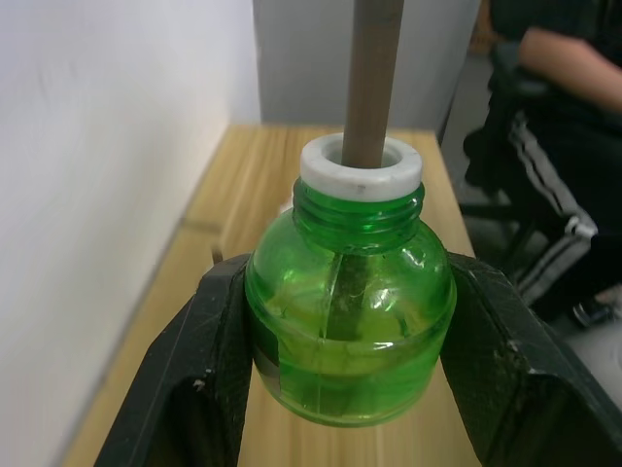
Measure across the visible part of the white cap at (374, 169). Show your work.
Actual size ≈ 2.1 cm
Edges: (302, 163), (421, 173)
Apparent size = √((421 − 302)² + (173 − 163)²) = 119 px
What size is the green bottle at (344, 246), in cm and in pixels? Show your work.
Actual size ≈ 5.8 cm
Edges: (330, 136), (368, 424)
Apparent size = √((368 − 330)² + (424 − 136)²) = 290 px
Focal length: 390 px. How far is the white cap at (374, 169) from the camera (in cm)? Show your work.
Distance = focal length × actual size ÷ apparent size = 390 × 2.1 ÷ 119 = 6.9 cm
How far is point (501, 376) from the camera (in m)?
0.062
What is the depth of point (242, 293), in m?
0.079
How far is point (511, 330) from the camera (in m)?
0.062
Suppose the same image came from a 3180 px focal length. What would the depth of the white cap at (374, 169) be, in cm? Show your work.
Distance = focal length × actual size ÷ apparent size = 3180 × 2.1 ÷ 119 = 56.1 cm
